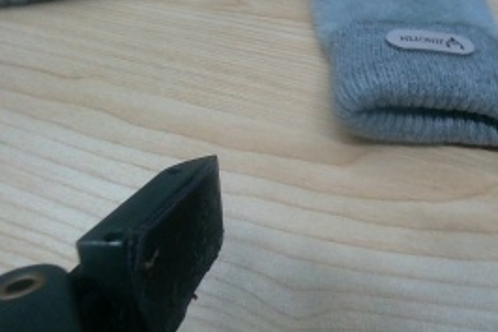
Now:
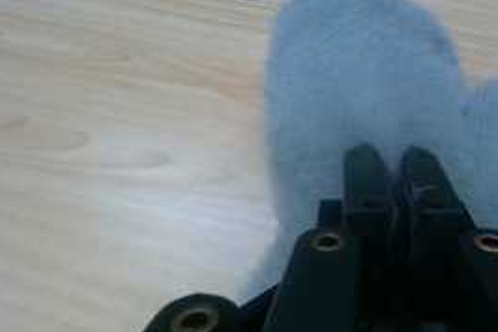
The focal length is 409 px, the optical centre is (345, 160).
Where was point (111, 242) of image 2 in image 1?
[140, 30]
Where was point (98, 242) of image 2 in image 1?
[128, 29]
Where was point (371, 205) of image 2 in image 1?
on the gripper
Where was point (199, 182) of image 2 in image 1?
[214, 6]
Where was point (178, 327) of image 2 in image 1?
on the gripper
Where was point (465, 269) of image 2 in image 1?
on the gripper
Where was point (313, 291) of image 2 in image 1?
on the gripper
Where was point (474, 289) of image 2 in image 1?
on the gripper
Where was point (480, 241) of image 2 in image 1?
on the gripper
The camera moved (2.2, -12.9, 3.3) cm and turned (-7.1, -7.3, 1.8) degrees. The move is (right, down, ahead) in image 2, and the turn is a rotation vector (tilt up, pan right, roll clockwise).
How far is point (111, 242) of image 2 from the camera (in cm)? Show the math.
In image 1: (140, 30)
Lens distortion: small
Corrected for the turn = (140, 30) rotated by (7.1, 7.3, -1.8) degrees = (189, -14)
Parallax in y = -14 - 242 = -256 px
Pixels from centre = -14 - 160 = -174 px
Depth = (focal length · move down - pixels from centre · move ahead) / parallax = (409 · (-12.9) - (-174) · 3.3) / (-256) = (-5276.1 - (-574.2)) / (-256) = -4701.9 / (-256) = 18.4 cm
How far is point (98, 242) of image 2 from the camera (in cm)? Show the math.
In image 1: (128, 29)
Lens distortion: small
Corrected for the turn = (128, 29) rotated by (7.1, 7.3, -1.8) degrees = (178, -14)
Parallax in y = -14 - 242 = -256 px
Pixels from centre = -14 - 160 = -174 px
Depth = (focal length · move down - pixels from centre · move ahead) / parallax = (409 · (-12.9) - (-174) · 3.3) / (-256) = (-5276.1 - (-574.2)) / (-256) = -4701.9 / (-256) = 18.4 cm
